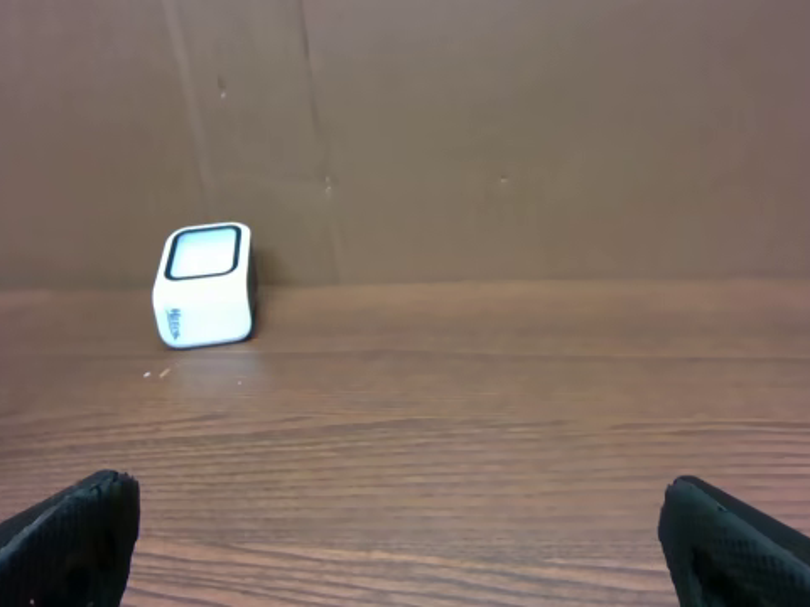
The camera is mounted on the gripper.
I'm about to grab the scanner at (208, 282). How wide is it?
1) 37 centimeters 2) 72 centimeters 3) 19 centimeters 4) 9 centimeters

4

